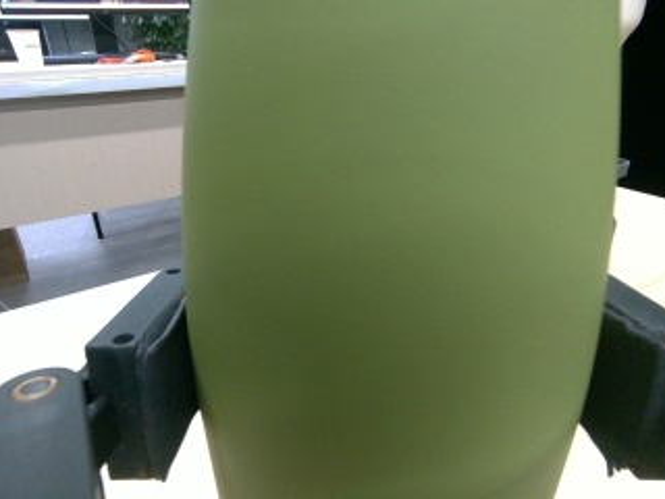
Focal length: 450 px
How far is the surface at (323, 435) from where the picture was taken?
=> About 6.3 cm.
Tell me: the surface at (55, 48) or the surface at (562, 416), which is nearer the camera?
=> The surface at (562, 416).
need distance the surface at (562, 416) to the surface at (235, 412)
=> About 5.0 cm.
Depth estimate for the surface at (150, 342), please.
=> About 7.0 cm.
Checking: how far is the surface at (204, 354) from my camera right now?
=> About 7.1 cm.
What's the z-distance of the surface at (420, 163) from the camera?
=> About 5.1 cm.
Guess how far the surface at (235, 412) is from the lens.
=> About 7.0 cm.
